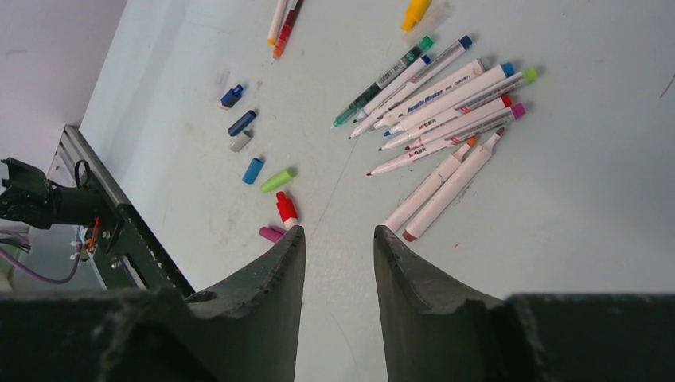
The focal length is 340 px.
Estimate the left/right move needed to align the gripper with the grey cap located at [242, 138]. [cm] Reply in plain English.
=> It's 11.7 centimetres left.
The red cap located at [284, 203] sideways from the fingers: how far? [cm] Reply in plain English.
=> About 5.7 centimetres left.
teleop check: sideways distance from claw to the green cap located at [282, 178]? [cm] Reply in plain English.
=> It's 6.1 centimetres left.
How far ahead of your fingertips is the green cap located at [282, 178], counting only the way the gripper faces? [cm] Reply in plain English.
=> Around 16.0 centimetres forward.
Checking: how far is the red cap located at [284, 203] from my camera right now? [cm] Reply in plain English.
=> About 35.5 centimetres from the camera.
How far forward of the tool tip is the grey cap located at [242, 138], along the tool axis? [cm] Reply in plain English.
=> The grey cap located at [242, 138] is 22.9 centimetres ahead.
